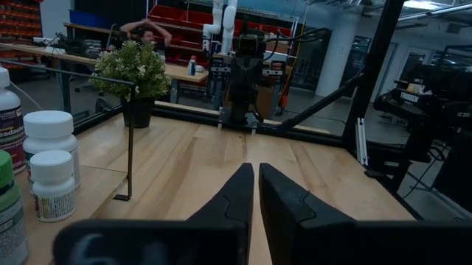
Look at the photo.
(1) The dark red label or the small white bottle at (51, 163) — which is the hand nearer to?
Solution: small white bottle
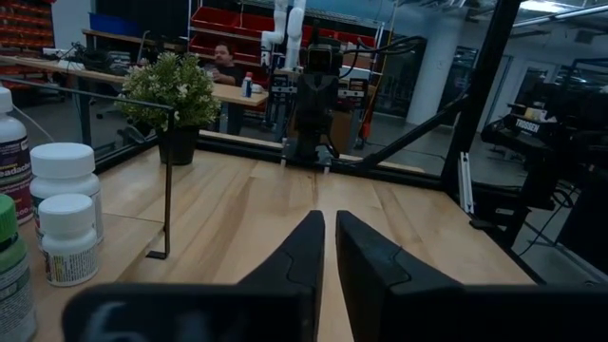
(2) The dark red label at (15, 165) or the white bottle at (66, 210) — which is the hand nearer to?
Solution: white bottle
